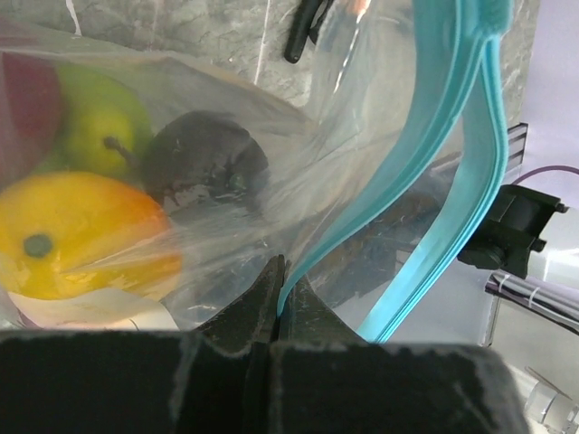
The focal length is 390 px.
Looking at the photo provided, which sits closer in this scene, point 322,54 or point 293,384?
point 293,384

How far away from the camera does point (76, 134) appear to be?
0.24 metres

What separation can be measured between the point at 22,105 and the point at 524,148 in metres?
0.68

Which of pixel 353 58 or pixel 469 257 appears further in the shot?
pixel 469 257

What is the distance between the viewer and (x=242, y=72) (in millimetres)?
284

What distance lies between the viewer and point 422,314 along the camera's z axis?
588 millimetres

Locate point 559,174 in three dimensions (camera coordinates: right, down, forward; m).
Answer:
(0.431, -0.069, 0.602)

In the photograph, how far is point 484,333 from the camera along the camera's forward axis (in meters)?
0.81

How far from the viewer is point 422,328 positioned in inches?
23.84

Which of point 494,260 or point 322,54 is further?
point 494,260

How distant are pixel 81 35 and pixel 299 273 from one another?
0.641ft

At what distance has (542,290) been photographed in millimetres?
674

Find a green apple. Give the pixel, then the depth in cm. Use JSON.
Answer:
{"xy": [107, 117], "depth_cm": 25.3}

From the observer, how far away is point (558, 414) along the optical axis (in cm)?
65.0

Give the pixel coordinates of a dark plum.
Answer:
(204,158)

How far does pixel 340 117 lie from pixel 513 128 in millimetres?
388

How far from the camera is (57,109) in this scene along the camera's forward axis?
0.24m

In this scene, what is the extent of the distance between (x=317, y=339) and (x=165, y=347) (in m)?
0.05

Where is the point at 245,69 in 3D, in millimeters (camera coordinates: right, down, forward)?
(-31, -107, 284)
